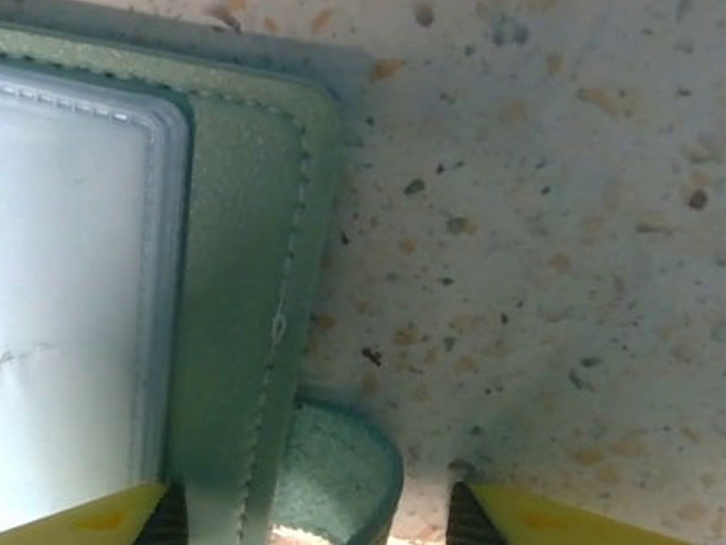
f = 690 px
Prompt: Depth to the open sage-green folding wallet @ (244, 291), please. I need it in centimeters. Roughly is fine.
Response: 8 cm

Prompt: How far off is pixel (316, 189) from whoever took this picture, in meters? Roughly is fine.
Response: 0.08 m

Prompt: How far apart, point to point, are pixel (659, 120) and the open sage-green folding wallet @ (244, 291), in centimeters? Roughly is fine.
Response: 5 cm

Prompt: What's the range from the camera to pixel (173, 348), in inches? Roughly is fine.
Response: 3 in

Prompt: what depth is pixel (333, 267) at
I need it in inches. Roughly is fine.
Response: 3 in

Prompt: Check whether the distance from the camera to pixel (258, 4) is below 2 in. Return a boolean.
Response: false

